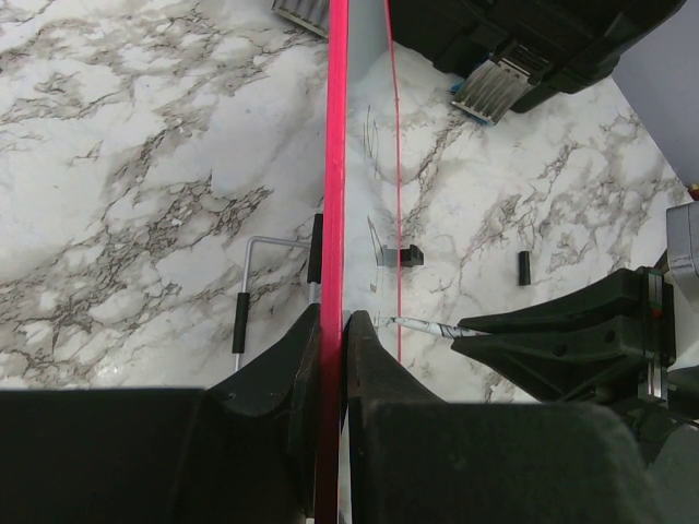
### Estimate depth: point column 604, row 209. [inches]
22.9 inches.

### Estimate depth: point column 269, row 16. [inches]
17.3 inches.

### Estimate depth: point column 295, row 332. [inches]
4.6 inches.

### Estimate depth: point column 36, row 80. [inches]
13.6 inches.

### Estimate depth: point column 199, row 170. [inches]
15.1 inches.

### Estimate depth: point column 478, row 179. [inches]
19.9 inches.

